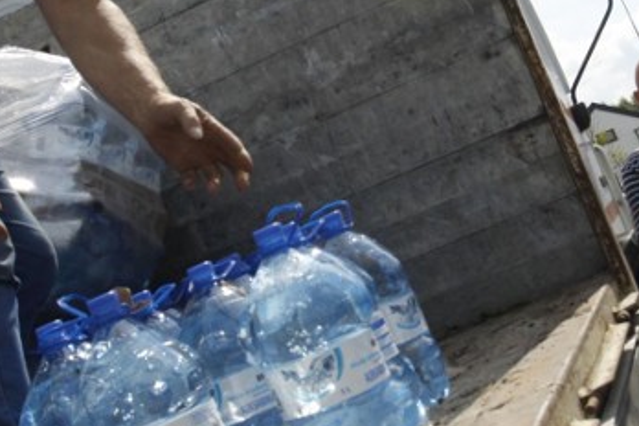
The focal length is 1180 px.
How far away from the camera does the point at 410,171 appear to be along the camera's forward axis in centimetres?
326

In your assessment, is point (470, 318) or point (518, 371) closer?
point (518, 371)

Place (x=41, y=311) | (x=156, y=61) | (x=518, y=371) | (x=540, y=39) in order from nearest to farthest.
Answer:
(x=518, y=371)
(x=41, y=311)
(x=156, y=61)
(x=540, y=39)

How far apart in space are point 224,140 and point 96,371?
53 centimetres

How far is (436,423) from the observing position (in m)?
2.32

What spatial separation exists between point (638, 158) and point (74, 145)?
2812mm

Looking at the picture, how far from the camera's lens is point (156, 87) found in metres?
2.60

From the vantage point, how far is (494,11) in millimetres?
3168

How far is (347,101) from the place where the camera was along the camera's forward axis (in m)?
3.29

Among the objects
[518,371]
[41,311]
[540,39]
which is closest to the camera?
[518,371]

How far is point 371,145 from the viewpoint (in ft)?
10.8

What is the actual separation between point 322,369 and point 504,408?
1.07 ft

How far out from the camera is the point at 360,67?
327cm

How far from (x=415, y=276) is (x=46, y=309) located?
3.24 feet

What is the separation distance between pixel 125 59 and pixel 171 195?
3.31 feet

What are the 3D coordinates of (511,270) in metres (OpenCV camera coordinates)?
(0.53, 0.16, 3.23)

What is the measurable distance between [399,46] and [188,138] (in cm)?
94

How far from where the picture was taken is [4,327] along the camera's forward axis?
8.35 ft

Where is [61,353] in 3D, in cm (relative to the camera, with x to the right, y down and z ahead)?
(-49, 27, 232)

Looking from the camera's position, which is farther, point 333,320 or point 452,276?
point 452,276

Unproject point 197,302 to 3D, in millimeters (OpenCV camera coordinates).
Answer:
(-262, 192, 2608)

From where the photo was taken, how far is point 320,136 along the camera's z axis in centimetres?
334
